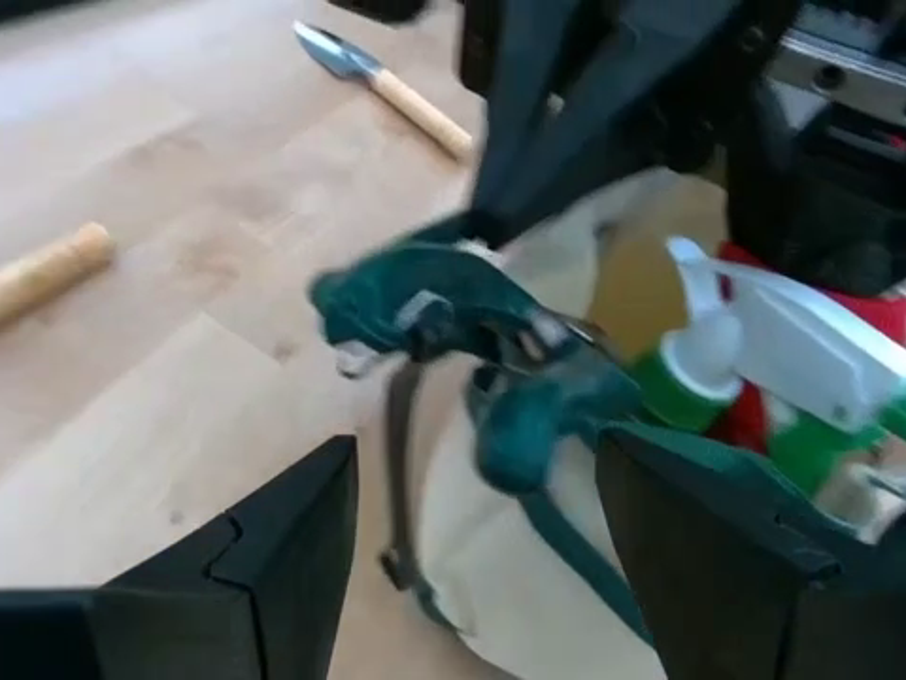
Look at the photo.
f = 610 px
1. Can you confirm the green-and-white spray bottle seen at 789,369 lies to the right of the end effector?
Yep
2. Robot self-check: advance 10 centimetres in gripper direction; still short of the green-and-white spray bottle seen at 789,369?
Nope
